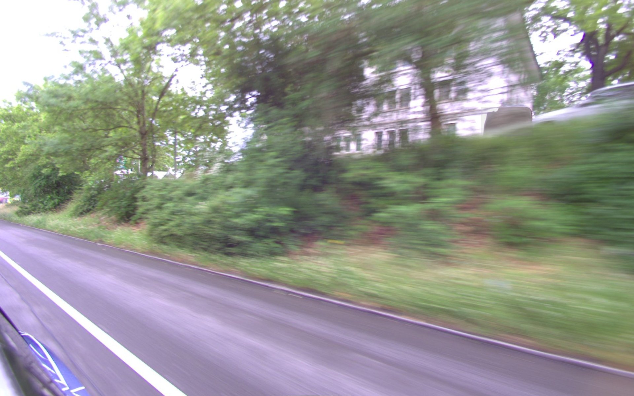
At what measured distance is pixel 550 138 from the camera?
8.86 metres

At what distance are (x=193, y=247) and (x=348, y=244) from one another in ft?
15.6

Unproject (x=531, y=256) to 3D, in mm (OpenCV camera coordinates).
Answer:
(3783, 996, 5678)

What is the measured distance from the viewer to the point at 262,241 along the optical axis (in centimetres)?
792

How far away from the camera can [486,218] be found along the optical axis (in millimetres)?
7103

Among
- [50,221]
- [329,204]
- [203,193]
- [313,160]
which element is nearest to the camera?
[329,204]

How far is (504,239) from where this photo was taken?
5.91 metres

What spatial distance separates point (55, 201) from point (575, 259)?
121ft

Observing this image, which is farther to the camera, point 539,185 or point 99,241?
point 99,241

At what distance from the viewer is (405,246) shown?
658 cm

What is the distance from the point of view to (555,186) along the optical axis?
6.35 metres

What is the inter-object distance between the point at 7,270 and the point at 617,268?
38.5 ft

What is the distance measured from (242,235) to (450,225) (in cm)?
518

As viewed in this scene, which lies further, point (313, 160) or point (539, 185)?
point (313, 160)

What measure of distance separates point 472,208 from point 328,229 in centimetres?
334

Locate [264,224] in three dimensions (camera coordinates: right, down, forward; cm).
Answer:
(-112, 64, 777)

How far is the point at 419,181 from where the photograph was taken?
6.28m

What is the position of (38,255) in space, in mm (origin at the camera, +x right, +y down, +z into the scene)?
(-8419, 1752, 10123)

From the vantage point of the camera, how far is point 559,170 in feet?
23.0

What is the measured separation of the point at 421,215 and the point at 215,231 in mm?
5112

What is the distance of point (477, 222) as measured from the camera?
7076mm

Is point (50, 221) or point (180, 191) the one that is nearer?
point (180, 191)

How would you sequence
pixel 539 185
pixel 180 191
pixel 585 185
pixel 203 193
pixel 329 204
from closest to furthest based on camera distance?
pixel 585 185
pixel 539 185
pixel 329 204
pixel 203 193
pixel 180 191
